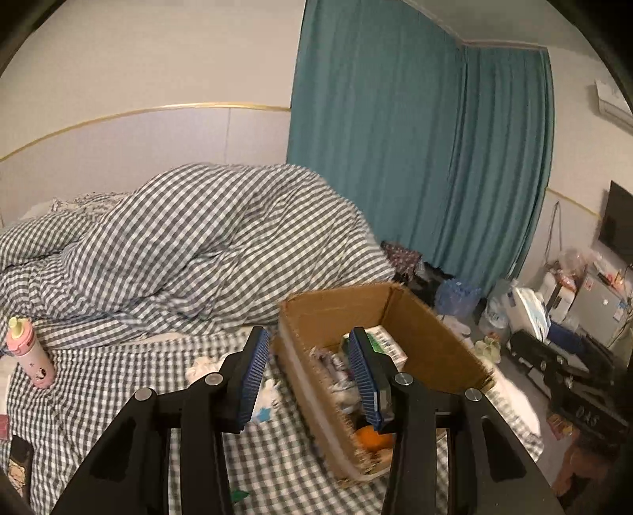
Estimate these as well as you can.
Seen from the camera, pixel (444, 364) lies at a depth of 33.1 centimetres.
Of pixel (381, 321) and pixel (450, 85), the more distant from the viewpoint is pixel (450, 85).
The vector from pixel (381, 321) to pixel (139, 279) has a length of 50.2 centimetres.
The 3D distance between pixel (450, 85) and pixel (447, 129) comes to 45.2 centimetres.
